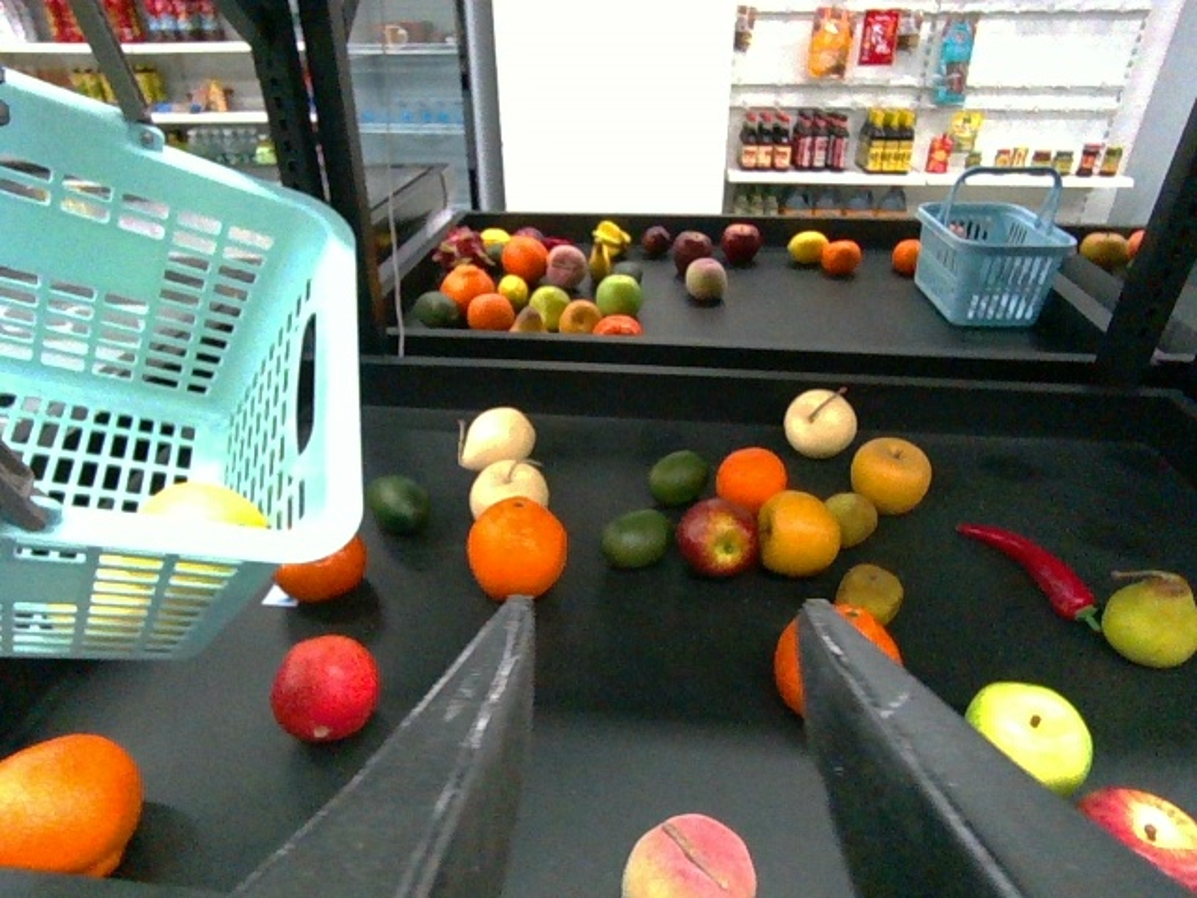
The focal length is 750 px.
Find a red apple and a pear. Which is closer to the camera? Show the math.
Red apple: at (715, 535), depth ≈ 74.0 cm
Pear: at (1151, 620), depth ≈ 62.5 cm
Depths: 62.5 < 74.0
Closer: pear
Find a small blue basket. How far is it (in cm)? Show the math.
Pixel: (995, 253)
Edge pixels: (921, 247), (1074, 247)
Apparent span = 1074 - 921 = 153 px
Actual span ≈ 31.0 cm
Distance from the camera = focal length · actual span / apparent span = 750 · 31.0 / 153 = 152.0 cm
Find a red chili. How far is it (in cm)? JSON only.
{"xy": [1027, 564], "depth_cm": 76.0}
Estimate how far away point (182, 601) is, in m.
0.385
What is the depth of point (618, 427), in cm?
103.4
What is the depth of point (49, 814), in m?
0.468
